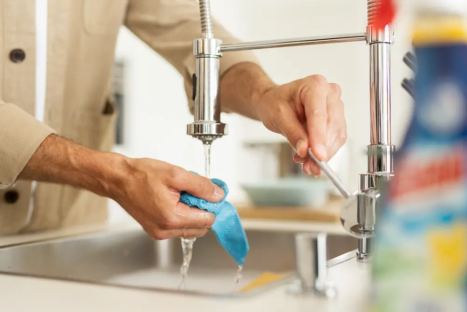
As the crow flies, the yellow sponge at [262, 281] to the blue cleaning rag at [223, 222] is 8 inches.
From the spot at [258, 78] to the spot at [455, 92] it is 22 inches.
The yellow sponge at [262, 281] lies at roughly 45 inches from the camera.
